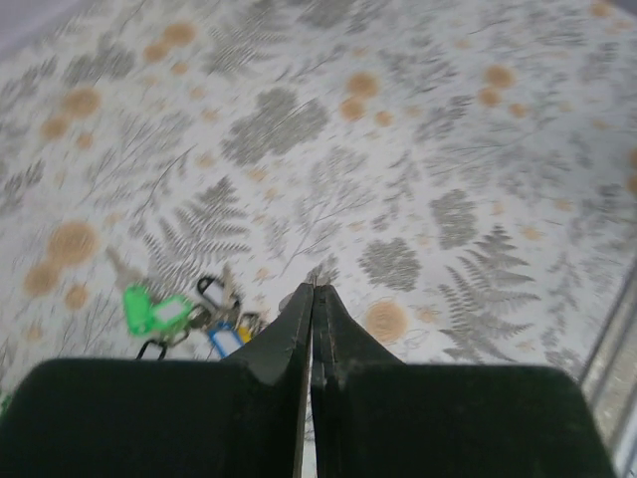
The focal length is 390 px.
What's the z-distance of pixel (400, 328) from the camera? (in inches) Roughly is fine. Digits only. 15
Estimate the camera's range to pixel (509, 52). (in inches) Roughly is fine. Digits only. 20
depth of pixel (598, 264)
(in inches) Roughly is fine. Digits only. 16
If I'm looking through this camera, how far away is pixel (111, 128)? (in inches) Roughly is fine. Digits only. 17
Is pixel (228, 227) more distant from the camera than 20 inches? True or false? false
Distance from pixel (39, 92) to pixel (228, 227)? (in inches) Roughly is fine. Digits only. 11
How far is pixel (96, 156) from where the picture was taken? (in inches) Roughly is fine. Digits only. 16
